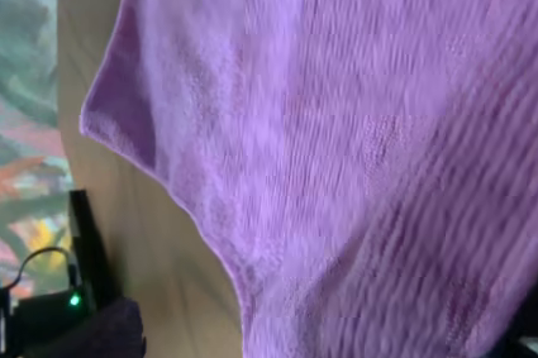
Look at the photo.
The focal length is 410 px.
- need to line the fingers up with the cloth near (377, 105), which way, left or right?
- Right.
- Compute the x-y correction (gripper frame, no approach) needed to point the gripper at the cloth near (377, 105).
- Right 1.0 in, then up 1.7 in.
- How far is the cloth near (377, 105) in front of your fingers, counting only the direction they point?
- 1.3 in.
